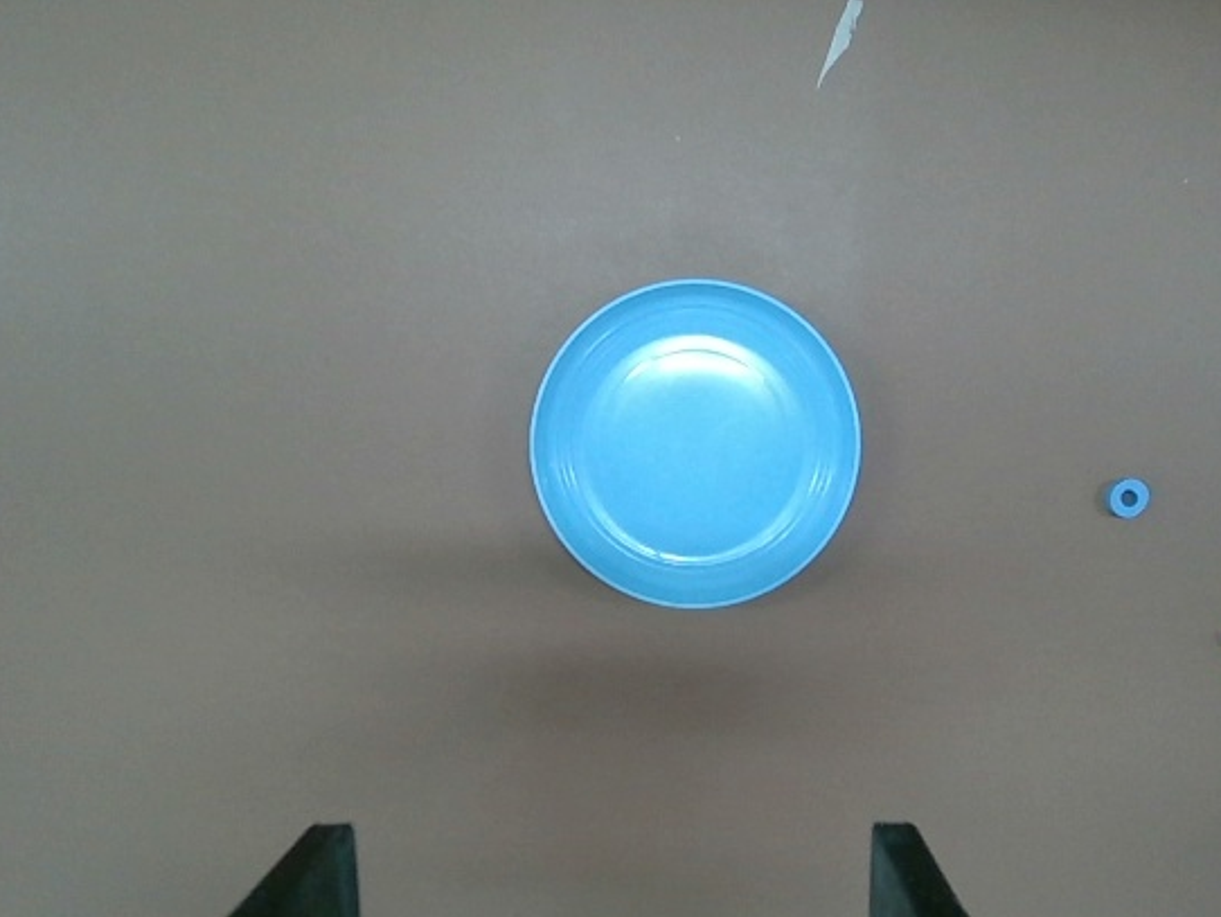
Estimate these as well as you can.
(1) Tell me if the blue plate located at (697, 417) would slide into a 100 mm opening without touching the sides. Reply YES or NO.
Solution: NO
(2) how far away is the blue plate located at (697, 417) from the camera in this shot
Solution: 540 mm
